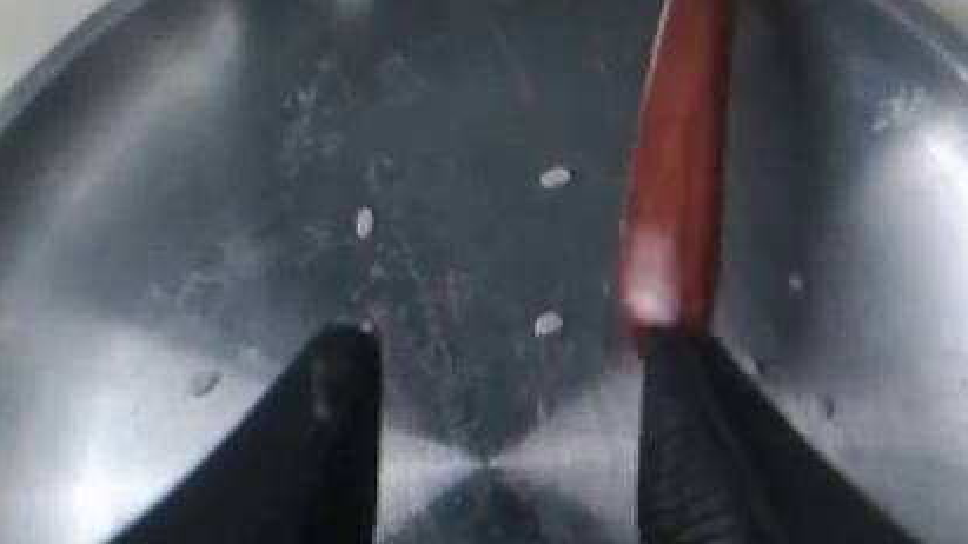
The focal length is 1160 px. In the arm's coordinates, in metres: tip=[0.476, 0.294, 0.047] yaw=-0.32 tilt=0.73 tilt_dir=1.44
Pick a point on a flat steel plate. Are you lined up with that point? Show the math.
Flat steel plate: pixel (128, 288)
Where the gripper would land, going straight down: (577, 452)
Offset right in the picture: about -0.073 m
Offset up in the picture: about 0.024 m
Picture right, in the arm's axes = (cos(yaw), sin(yaw)) = (cos(-0.32), sin(-0.32)) = (0.949, -0.315)
Picture up, in the arm's axes = (-sin(yaw), cos(yaw)) = (0.315, 0.949)
Move = offset right * picture right + offset up * picture up = -0.073 * (0.949, -0.315) + 0.024 * (0.315, 0.949) = (-0.062, 0.046) m
New position = tip + move = (0.476, 0.294) + (-0.062, 0.046) = (0.414, 0.340) m
Length of the move = sqrt((-0.062)^2 + 0.046^2) = 0.077 m
Lined up (within 0.02 m)? 0.077 >= 0.02, so no
